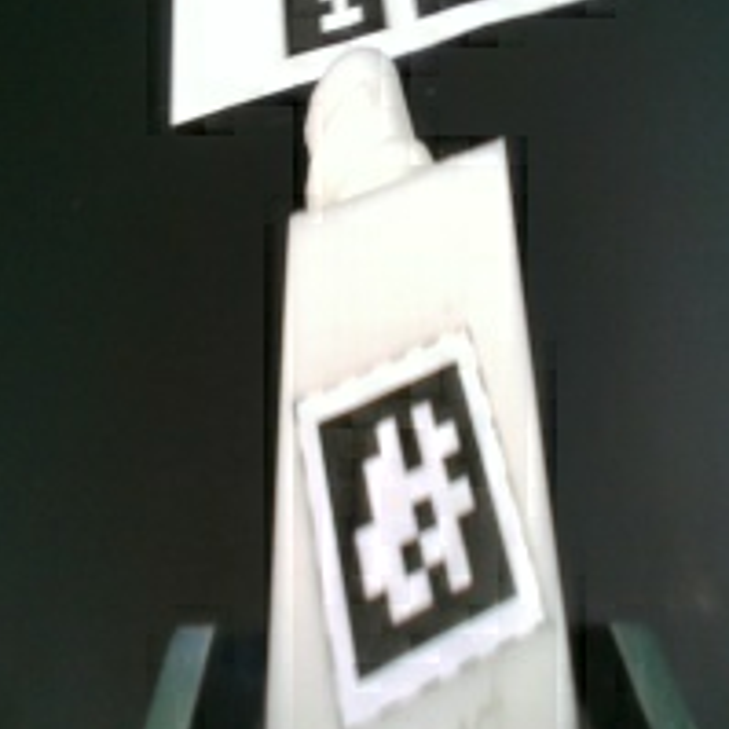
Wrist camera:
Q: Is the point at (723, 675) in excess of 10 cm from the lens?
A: yes
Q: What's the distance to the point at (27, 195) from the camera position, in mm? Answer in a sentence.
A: Seen from the camera, the point at (27, 195) lies at a depth of 251 mm.
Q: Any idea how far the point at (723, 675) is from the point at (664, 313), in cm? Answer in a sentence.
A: Between the point at (723, 675) and the point at (664, 313), the distance is 7.3 cm.
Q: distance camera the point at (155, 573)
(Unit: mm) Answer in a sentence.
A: The point at (155, 573) has a depth from the camera of 192 mm.
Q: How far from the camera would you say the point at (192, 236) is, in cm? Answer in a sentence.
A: The range from the camera to the point at (192, 236) is 23.5 cm.
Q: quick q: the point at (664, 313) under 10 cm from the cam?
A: no
